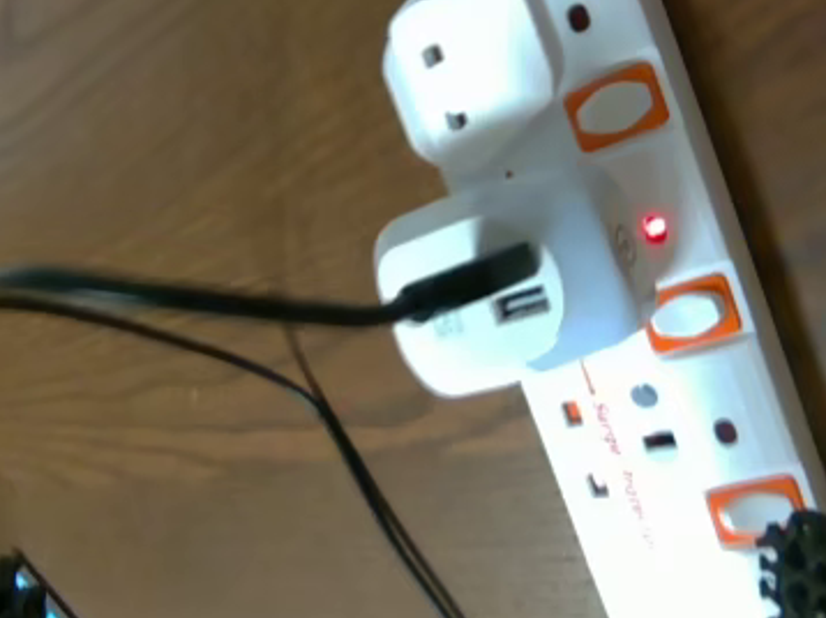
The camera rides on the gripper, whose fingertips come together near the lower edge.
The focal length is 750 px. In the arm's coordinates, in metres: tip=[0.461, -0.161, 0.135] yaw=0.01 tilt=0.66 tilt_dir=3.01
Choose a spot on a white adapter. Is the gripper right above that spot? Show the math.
White adapter: at (559, 314)
Where the gripper would land: (679, 329)
Error right in the picture ≈ -0.017 m
Error up in the picture ≈ 0.009 m
Picture right, in the arm's axes = (cos(yaw), sin(yaw)) = (cos(0.01), sin(0.01)) = (1.000, 0.010)
Picture up, in the arm's axes = (-sin(yaw), cos(yaw)) = (-0.010, 1.000)
Move = error right × picture right + error up × picture up = -0.017 × (1.000, 0.010) + 0.009 × (-0.010, 1.000) = (-0.017, 0.009) m
Goal = tip + move = (0.461, -0.161) + (-0.017, 0.009) = (0.444, -0.152) m
Length of the move = √((-0.017)² + 0.009²) = 0.019 m
Lined up (within 0.02 m)? 0.019 < 0.02, so yes
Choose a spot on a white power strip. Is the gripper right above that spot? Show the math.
White power strip: at (672, 427)
Where the gripper would land: (679, 329)
Error right in the picture ≈ 0.003 m
Error up in the picture ≈ -0.027 m
Picture right, in the arm's axes = (cos(yaw), sin(yaw)) = (cos(0.01), sin(0.01)) = (1.000, 0.010)
Picture up, in the arm's axes = (-sin(yaw), cos(yaw)) = (-0.010, 1.000)
Move = error right × picture right + error up × picture up = 0.003 × (1.000, 0.010) + (-0.027) × (-0.010, 1.000) = (0.003, -0.027) m
Goal = tip + move = (0.461, -0.161) + (0.003, -0.027) = (0.464, -0.188) m
Length of the move = √(0.003² + (-0.027)²) = 0.027 m
Lined up (within 0.02 m)? 0.027 ≥ 0.02, so no
